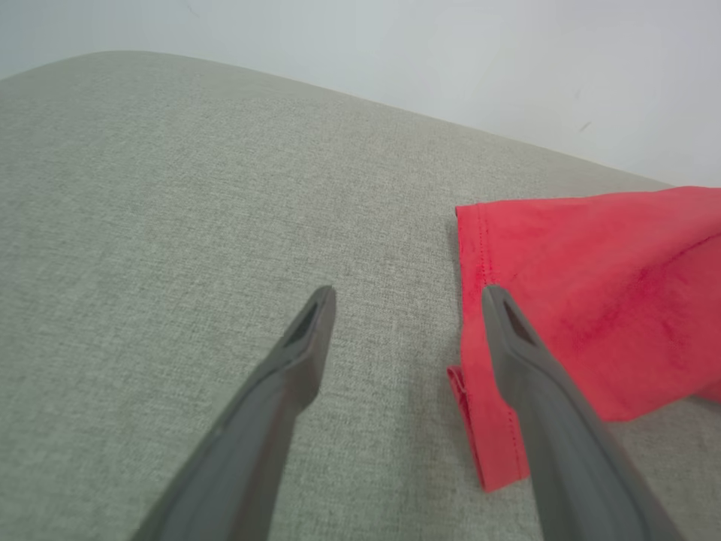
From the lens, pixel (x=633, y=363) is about 13.8 centimeters away.
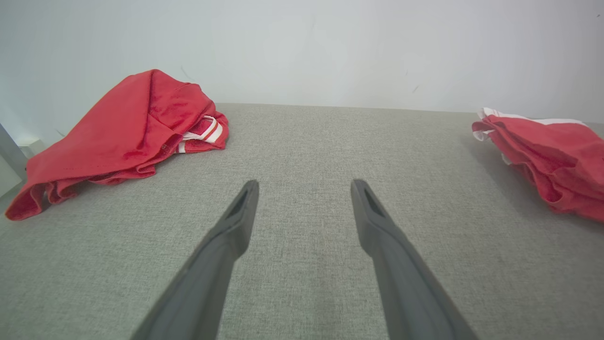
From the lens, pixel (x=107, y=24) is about 50.4 centimeters away.
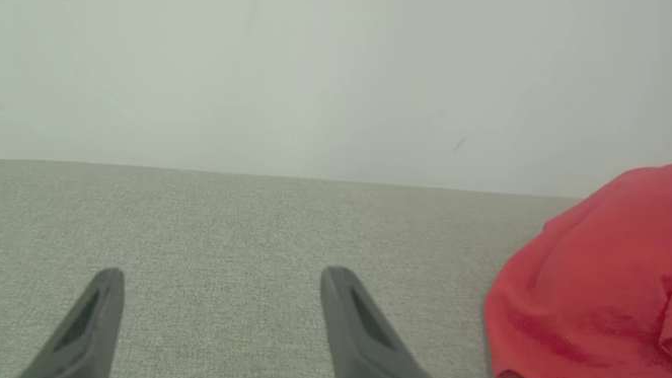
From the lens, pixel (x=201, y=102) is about 59.0 centimeters away.
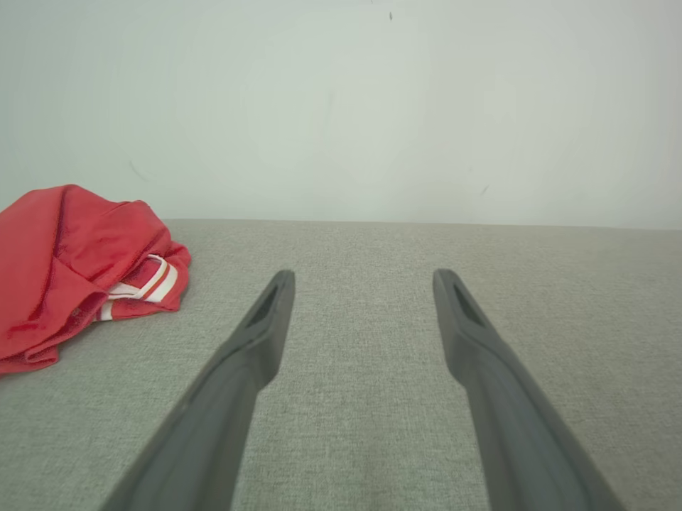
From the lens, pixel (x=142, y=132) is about 55.2 centimeters away.
